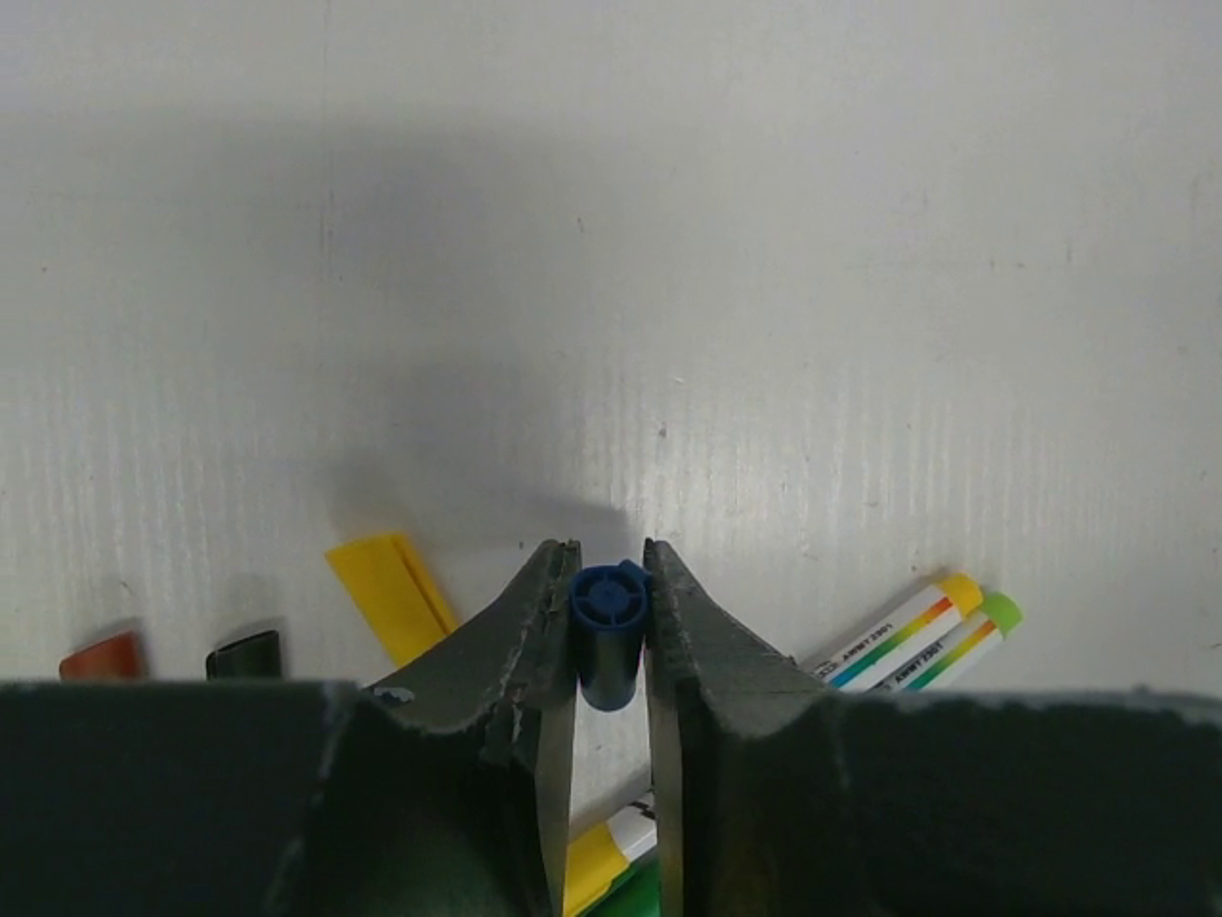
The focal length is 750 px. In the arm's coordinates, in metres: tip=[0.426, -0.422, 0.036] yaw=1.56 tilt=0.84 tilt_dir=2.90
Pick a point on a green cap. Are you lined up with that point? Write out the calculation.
Green cap: pixel (999, 606)
Spot straight below the gripper: (598, 545)
Offset right in the picture ≈ 0.093 m
Offset up in the picture ≈ -0.016 m
Picture right, in the arm's axes = (cos(yaw), sin(yaw)) = (cos(1.56), sin(1.56)) = (0.011, 1.000)
Picture up, in the arm's axes = (-sin(yaw), cos(yaw)) = (-1.000, 0.011)
Move = offset right * picture right + offset up * picture up = 0.093 * (0.011, 1.000) + (-0.016) * (-1.000, 0.011) = (0.017, 0.093) m
Target = tip + move = (0.426, -0.422) + (0.017, 0.093) = (0.443, -0.329) m
Distance to move = sqrt(0.017^2 + 0.093^2) = 0.095 m
Lined up (within 0.02 m)? 0.095 >= 0.02, so no
